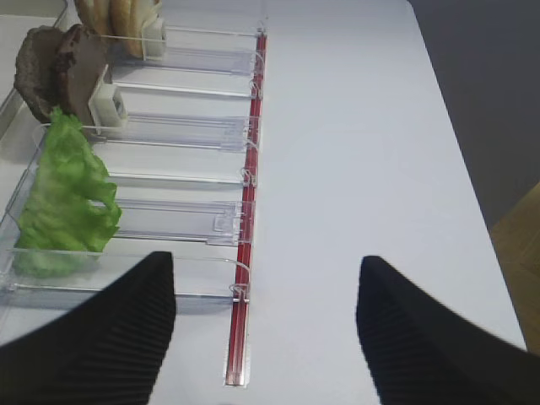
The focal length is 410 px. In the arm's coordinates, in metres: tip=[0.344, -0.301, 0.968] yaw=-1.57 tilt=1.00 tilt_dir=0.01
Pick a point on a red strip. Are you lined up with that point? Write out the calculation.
Red strip: pixel (239, 322)
Spot straight below the gripper: (268, 390)
Error right in the image ≈ -0.021 m
Error up in the image ≈ 0.043 m
Image right, in the arm's axes = (cos(yaw), sin(yaw)) = (cos(-1.57), sin(-1.57)) = (0.001, -1.000)
Image up, in the arm's axes = (-sin(yaw), cos(yaw)) = (1.000, 0.001)
Move = error right · image right + error up · image up = -0.021 · (0.001, -1.000) + 0.043 · (1.000, 0.001) = (0.043, 0.021) m
Target = tip + move = (0.344, -0.301) + (0.043, 0.021) = (0.387, -0.280) m
Distance to move = √(0.043² + 0.021²) = 0.048 m
Lined up (within 0.02 m)? 0.048 ≥ 0.02, so no
